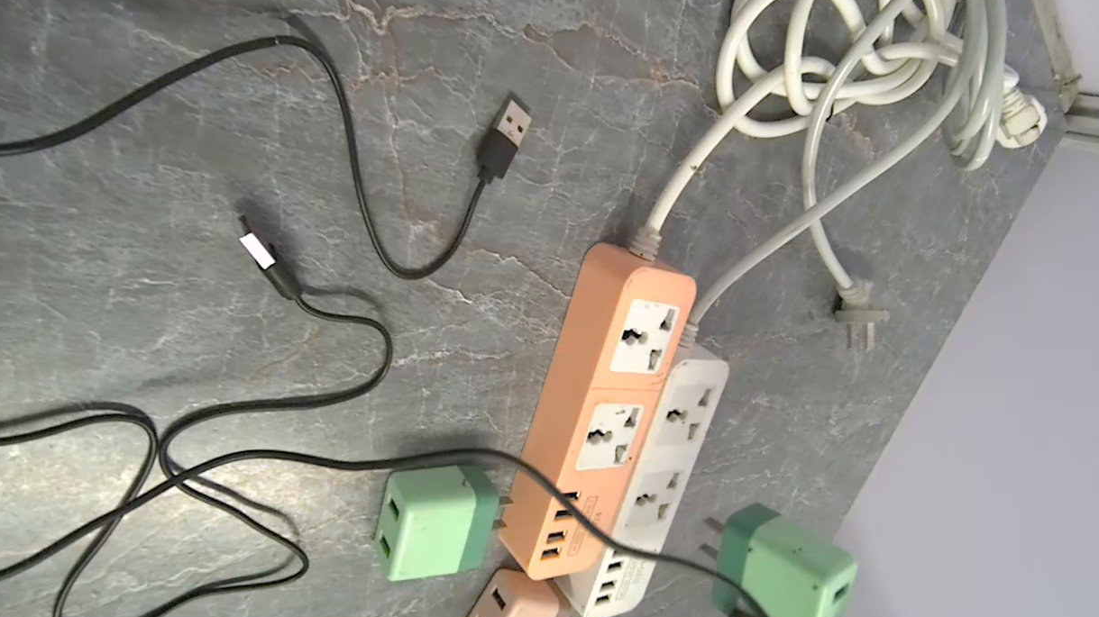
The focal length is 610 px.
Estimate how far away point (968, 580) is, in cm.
57.2
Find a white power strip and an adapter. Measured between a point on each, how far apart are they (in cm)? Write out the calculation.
White power strip: at (672, 457), depth ≈ 33.4 cm
Adapter: at (789, 569), depth ≈ 23.4 cm
Gap across the image ≈ 3.3 cm
Depth gap = 33.4 - 23.4 = 10.0 cm
Straight-line distance = √(gap across the image² + depth gap²) = √(3.3² + 10.0²) = 10.5 cm
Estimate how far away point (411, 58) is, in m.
0.21
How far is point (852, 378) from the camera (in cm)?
49.7
